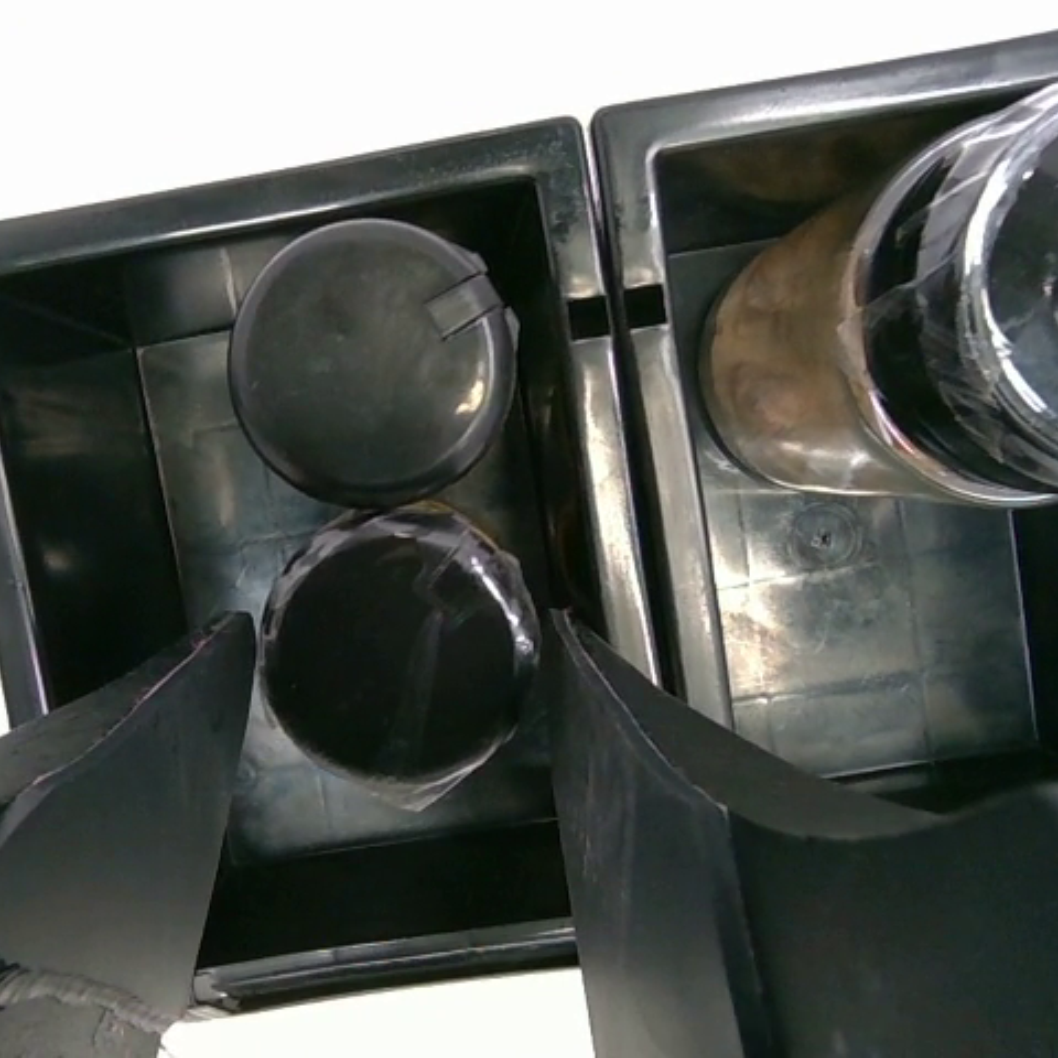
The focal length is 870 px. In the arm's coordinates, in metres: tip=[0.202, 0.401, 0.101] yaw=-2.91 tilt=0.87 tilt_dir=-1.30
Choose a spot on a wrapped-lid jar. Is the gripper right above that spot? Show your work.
Wrapped-lid jar: pixel (395, 629)
Where the gripper would land: (396, 638)
Error right in the image ≈ 0.002 m
Error up in the image ≈ 0.006 m
Image right, in the arm's axes = (cos(yaw), sin(yaw)) = (cos(-2.91), sin(-2.91)) = (-0.973, -0.230)
Image up, in the arm's axes = (-sin(yaw), cos(yaw)) = (0.230, -0.973)
Move = error right * image right + error up * image up = 0.002 * (-0.973, -0.230) + 0.006 * (0.230, -0.973) = (-0.001, -0.006) m
New position = tip + move = (0.202, 0.401) + (-0.001, -0.006) = (0.201, 0.395) m
Distance to move = sqrt((-0.001)^2 + (-0.006)^2) = 0.006 m
Lined up (within 0.02 m)? 0.006 < 0.02, so yes
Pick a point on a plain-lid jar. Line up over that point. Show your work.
Plain-lid jar: pixel (371, 353)
Where the gripper would land: (396, 638)
Error right in the image ≈ -0.002 m
Error up in the image ≈ 0.044 m
Image right, in the arm's axes = (cos(yaw), sin(yaw)) = (cos(-2.91), sin(-2.91)) = (-0.973, -0.230)
Image up, in the arm's axes = (-sin(yaw), cos(yaw)) = (0.230, -0.973)
Move = error right * image right + error up * image up = -0.002 * (-0.973, -0.230) + 0.044 * (0.230, -0.973) = (0.012, -0.042) m
New position = tip + move = (0.202, 0.401) + (0.012, -0.042) = (0.214, 0.359) m
Distance to move = sqrt(0.012^2 + (-0.042)^2) = 0.044 m
Lined up before moving (within 0.02 m)? 0.044 >= 0.02, so no
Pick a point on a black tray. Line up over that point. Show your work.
Black tray: pixel (256, 186)
Where the gripper would land: (396, 638)
Error right in the image ≈ -0.026 m
Error up in the image ≈ 0.080 m
Image right, in the arm's axes = (cos(yaw), sin(yaw)) = (cos(-2.91), sin(-2.91)) = (-0.973, -0.230)
Image up, in the arm's axes = (-sin(yaw), cos(yaw)) = (0.230, -0.973)
Move = error right * image right + error up * image up = -0.026 * (-0.973, -0.230) + 0.080 * (0.230, -0.973) = (0.044, -0.072) m
New position = tip + move = (0.202, 0.401) + (0.044, -0.072) = (0.246, 0.329) m
Distance to move = sqrt(0.044^2 + (-0.072)^2) = 0.084 m
Lined up before moving (within 0.02 m)? 0.084 >= 0.02, so no
